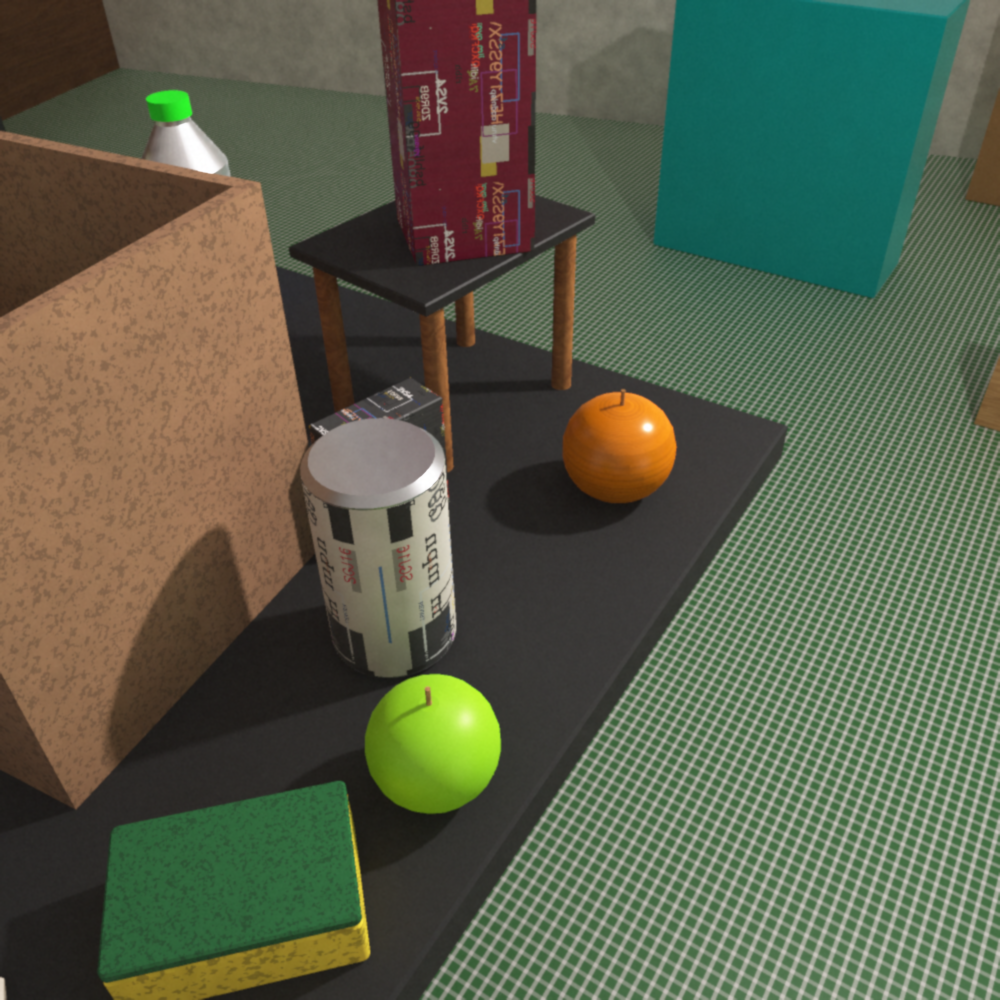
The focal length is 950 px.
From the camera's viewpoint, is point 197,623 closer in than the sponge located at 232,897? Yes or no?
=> no
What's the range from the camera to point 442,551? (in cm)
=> about 45.5 centimeters
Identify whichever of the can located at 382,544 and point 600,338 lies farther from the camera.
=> point 600,338
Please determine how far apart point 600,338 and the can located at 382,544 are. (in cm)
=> about 202.2 centimeters
